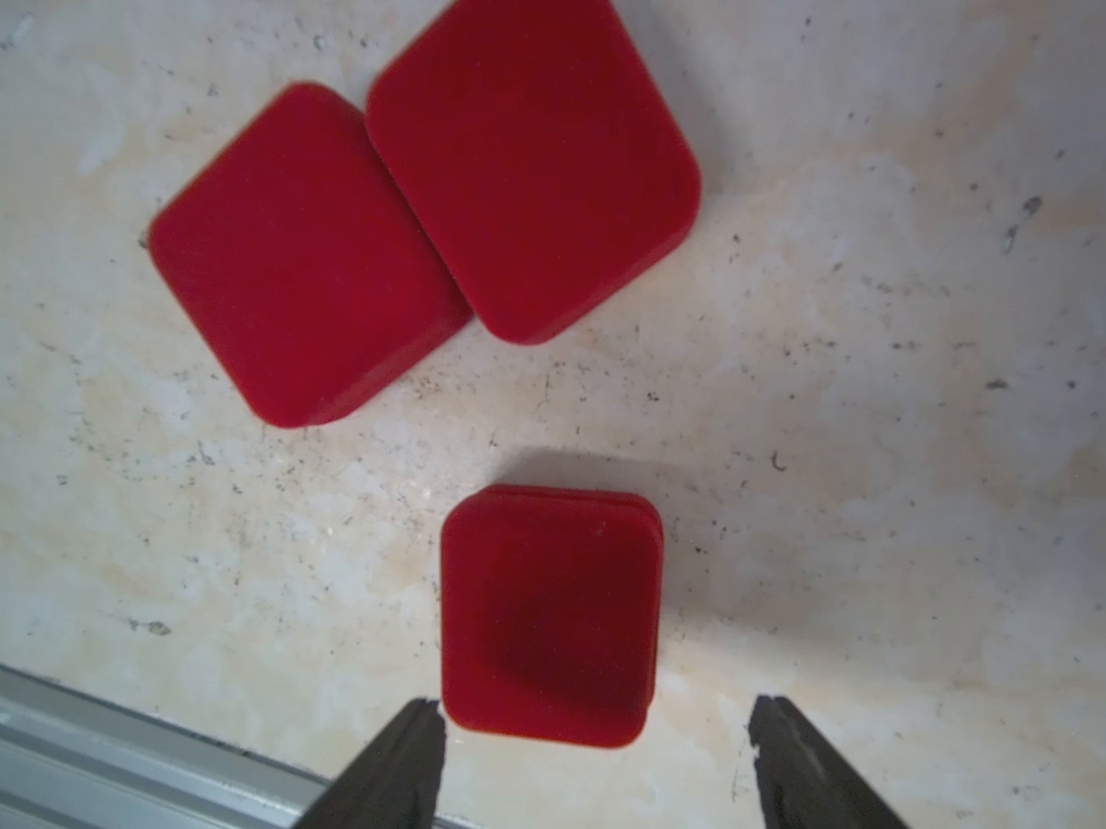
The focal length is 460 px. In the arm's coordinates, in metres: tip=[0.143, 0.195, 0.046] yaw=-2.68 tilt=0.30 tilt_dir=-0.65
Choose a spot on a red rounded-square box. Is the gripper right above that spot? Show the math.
Red rounded-square box: at (548, 557)
Going straight down, the gripper lands at: (610, 659)
Offset right in the picture ≈ -0.013 m
Offset up in the picture ≈ 0.022 m
Picture right, in the arm's axes = (cos(yaw), sin(yaw)) = (cos(-2.68), sin(-2.68)) = (-0.895, -0.445)
Picture up, in the arm's axes = (-sin(yaw), cos(yaw)) = (0.445, -0.895)
Move = offset right × picture right + offset up × picture up = -0.013 × (-0.895, -0.445) + 0.022 × (0.445, -0.895) = (0.021, -0.014) m
New position = tip + move = (0.143, 0.195) + (0.021, -0.014) = (0.164, 0.181) m
Distance to move = √(0.021² + (-0.014)²) = 0.025 m
Lined up (within 0.02 m)? 0.025 ≥ 0.02, so no
